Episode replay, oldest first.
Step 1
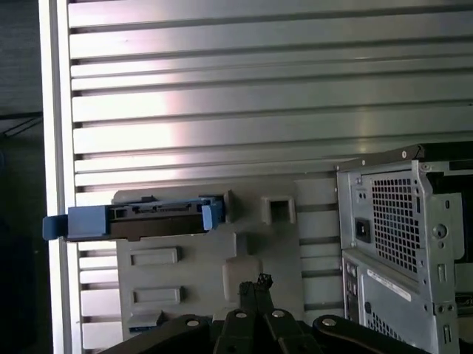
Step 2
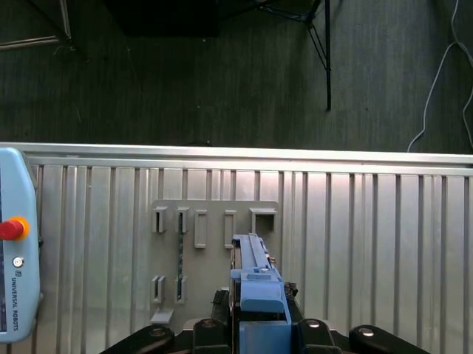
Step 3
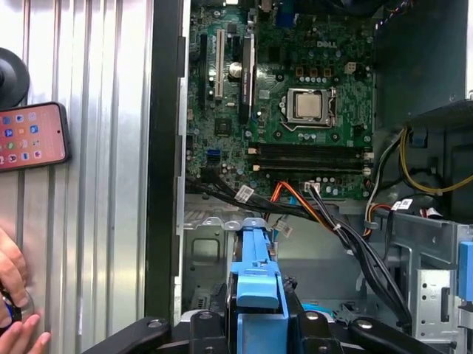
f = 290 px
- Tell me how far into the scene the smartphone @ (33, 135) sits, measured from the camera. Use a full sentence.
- The smartphone @ (33, 135) lies at roughly 36.7cm from the camera.
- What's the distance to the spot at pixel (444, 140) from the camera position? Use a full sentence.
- Seen from the camera, the spot at pixel (444, 140) lies at a depth of 39.8cm.
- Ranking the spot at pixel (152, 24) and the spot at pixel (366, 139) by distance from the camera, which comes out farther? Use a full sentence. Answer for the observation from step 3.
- Between the spot at pixel (152, 24) and the spot at pixel (366, 139), the object deeper in the scene is the spot at pixel (366, 139).
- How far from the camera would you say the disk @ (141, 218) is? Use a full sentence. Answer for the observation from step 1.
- The range from the camera to the disk @ (141, 218) is 20.1cm.
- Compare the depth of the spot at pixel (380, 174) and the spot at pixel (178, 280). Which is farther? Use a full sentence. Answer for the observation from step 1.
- In terms of distance to the camera, between the spot at pixel (380, 174) and the spot at pixel (178, 280) the larger belongs to the spot at pixel (178, 280).
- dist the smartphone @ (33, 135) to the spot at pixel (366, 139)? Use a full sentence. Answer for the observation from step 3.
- The Euclidean distance from the smartphone @ (33, 135) to the spot at pixel (366, 139) measures 42.8cm.
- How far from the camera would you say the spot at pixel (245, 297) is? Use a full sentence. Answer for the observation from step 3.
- The spot at pixel (245, 297) appears at a camera distance of 11.6cm.
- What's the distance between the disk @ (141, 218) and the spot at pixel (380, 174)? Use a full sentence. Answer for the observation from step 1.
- As the crow flies, the disk @ (141, 218) to the spot at pixel (380, 174) is 21.3cm.
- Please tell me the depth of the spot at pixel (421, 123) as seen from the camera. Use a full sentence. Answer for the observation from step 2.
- The z-distance from the camera to the spot at pixel (421, 123) is 132.9cm.
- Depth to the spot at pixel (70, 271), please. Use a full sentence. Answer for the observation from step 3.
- The camera is separated from the spot at pixel (70, 271) by 38.2cm.
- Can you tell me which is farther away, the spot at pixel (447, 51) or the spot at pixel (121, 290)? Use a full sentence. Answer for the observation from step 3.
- Comparing the spot at pixel (121, 290) and the spot at pixel (447, 51), the more distant object is the spot at pixel (121, 290).
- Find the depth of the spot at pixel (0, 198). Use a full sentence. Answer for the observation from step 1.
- The distance from the camera to the spot at pixel (0, 198) is 118.0cm.
